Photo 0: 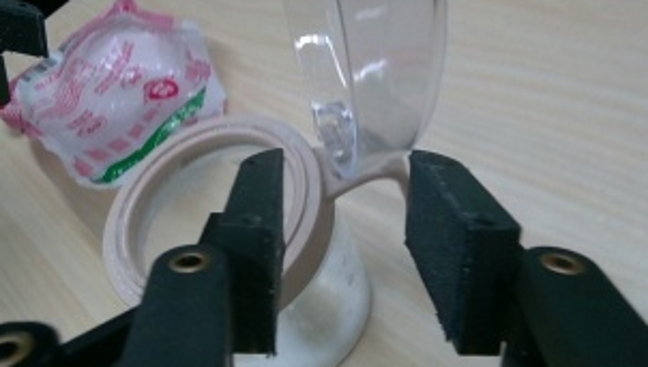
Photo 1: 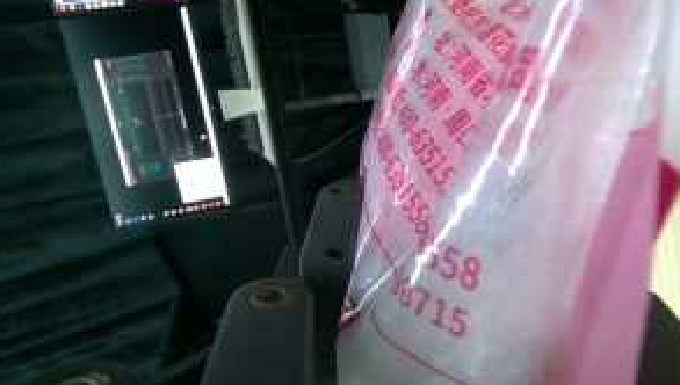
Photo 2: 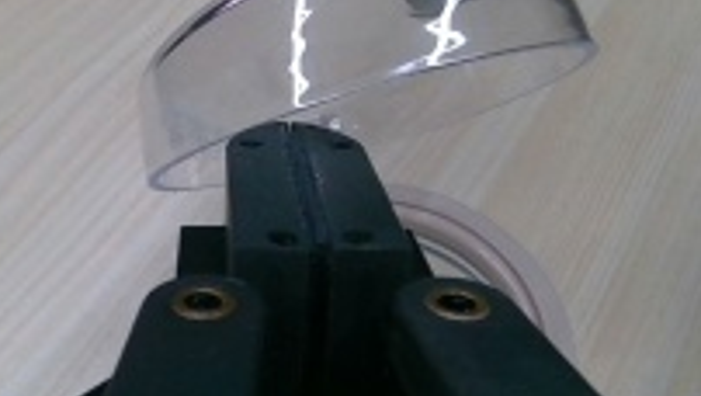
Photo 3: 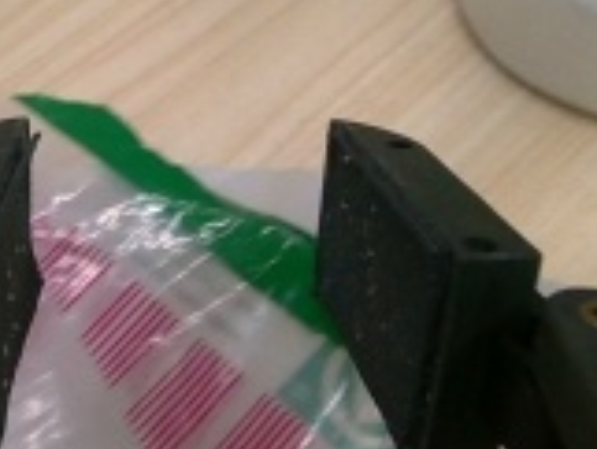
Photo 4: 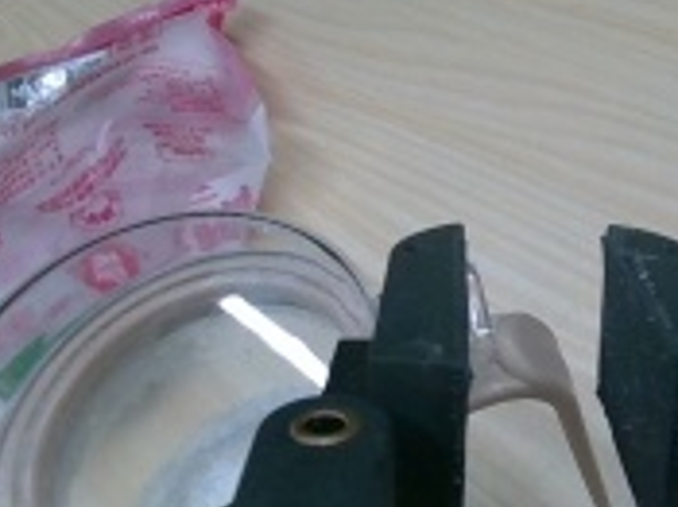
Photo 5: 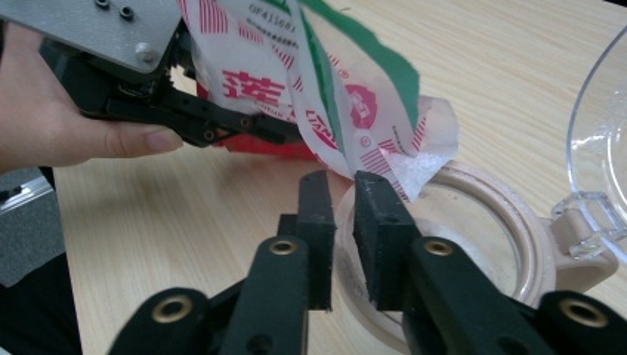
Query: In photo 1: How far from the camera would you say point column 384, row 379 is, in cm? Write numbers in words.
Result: seven centimetres
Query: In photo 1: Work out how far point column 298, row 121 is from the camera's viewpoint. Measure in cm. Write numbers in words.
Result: one hundred eighty-five centimetres
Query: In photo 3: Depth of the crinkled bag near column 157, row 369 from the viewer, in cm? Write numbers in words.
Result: eleven centimetres
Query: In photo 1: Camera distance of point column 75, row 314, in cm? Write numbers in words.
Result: two hundred twenty centimetres
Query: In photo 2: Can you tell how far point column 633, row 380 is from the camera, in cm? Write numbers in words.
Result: twenty-six centimetres
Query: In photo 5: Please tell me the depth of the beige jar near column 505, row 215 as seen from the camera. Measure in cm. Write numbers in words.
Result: twelve centimetres
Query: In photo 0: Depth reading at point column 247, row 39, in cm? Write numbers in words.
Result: thirty-six centimetres
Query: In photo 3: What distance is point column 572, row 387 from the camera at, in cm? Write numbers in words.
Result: seven centimetres
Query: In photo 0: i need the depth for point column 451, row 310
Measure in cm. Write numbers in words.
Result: eight centimetres
